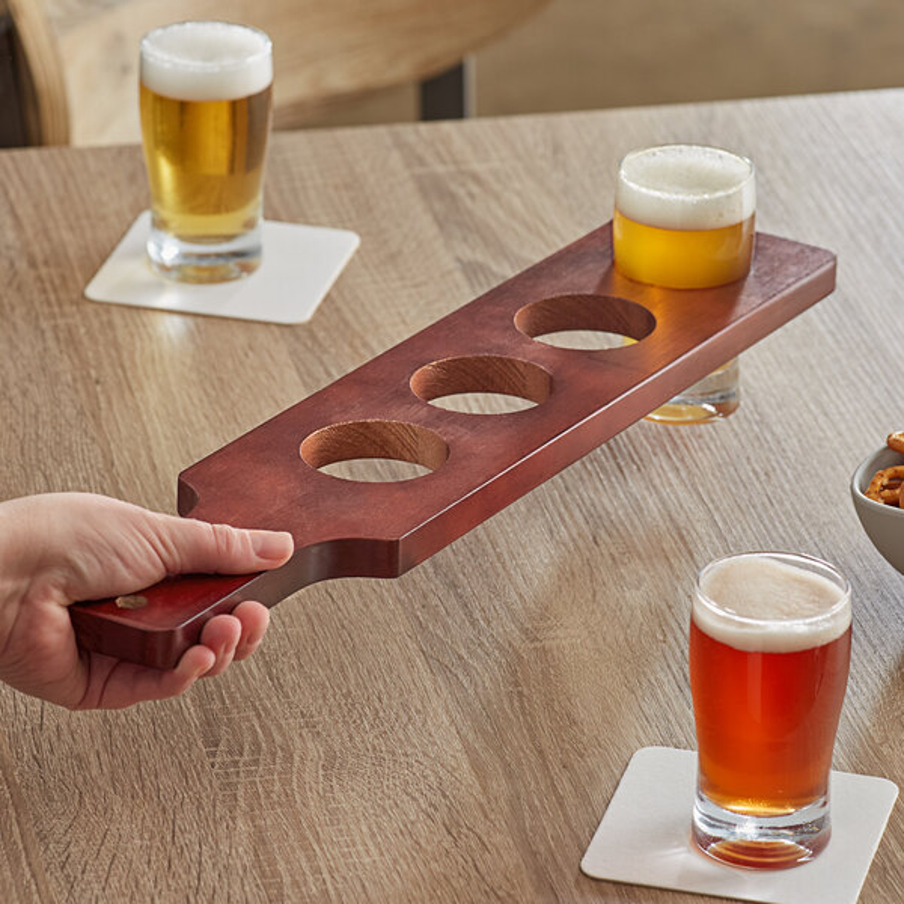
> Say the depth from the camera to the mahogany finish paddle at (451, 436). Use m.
0.933 meters.
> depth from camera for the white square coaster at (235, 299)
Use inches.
45.3 inches.
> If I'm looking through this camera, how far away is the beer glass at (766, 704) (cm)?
77.7 centimeters.
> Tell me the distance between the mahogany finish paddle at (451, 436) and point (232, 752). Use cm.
14.9 centimeters.
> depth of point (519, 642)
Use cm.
91.1 centimeters.
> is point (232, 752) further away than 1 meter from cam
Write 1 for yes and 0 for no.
0
